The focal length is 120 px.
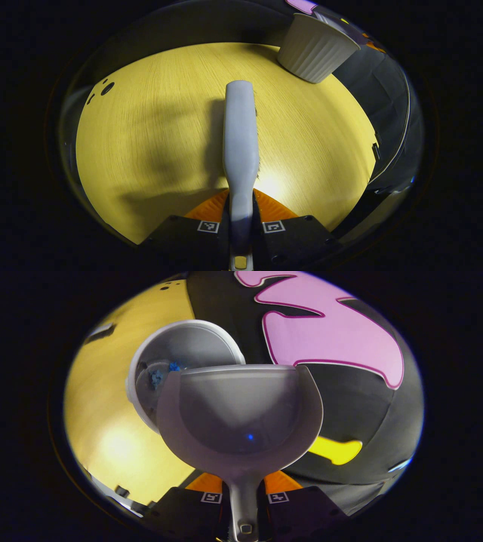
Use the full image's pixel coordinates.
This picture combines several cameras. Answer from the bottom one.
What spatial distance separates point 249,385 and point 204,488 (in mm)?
143

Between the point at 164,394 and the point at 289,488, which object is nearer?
the point at 289,488

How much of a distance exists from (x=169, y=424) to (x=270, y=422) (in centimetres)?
12.9

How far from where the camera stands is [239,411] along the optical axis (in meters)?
0.157

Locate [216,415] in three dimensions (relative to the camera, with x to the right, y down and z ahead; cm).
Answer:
(-3.4, 0.9, 15.5)

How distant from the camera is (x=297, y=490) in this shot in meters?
0.066

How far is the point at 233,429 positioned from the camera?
0.506ft

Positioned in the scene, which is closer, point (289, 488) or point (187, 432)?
point (289, 488)

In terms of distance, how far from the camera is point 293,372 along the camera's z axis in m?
0.162

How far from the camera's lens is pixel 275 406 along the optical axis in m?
0.159

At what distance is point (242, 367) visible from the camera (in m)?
0.158

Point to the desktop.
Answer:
(105, 429)

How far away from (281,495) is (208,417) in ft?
0.431

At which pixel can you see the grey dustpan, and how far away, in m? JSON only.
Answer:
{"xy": [241, 417], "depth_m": 0.157}

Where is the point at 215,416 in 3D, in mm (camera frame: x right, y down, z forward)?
(-35, 10, 155)

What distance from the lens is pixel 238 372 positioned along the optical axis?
0.515 feet

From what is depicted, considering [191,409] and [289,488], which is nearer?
[289,488]

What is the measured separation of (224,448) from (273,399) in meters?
0.098

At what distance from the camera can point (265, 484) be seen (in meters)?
0.085
